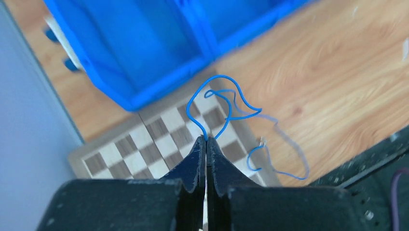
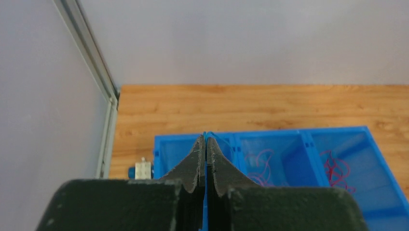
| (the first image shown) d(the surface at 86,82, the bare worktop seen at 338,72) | 44.2 cm |
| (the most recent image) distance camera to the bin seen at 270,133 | 42.0 cm |
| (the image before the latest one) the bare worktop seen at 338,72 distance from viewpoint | 35.3 cm |
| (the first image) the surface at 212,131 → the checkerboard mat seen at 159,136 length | 8.7 cm |
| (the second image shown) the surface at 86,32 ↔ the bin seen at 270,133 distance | 42.1 cm |
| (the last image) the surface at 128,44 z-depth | 46.6 cm |
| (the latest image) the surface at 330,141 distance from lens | 47.6 cm |
